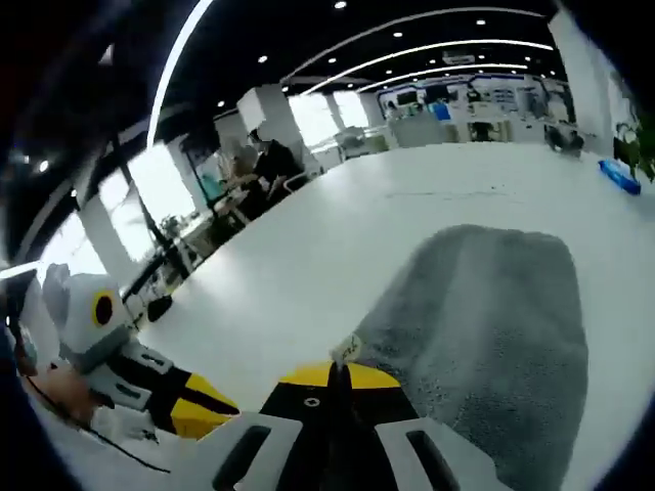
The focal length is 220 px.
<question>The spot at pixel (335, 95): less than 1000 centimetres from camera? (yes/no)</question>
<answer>yes</answer>
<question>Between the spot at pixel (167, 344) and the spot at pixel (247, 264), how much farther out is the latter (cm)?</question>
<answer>13.8 centimetres</answer>
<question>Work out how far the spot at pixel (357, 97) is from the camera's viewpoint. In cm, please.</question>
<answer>474.4 centimetres</answer>
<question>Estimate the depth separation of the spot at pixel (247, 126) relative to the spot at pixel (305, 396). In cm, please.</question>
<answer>308.5 centimetres</answer>
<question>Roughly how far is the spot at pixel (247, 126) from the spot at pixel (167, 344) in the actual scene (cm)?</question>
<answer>409.0 centimetres</answer>
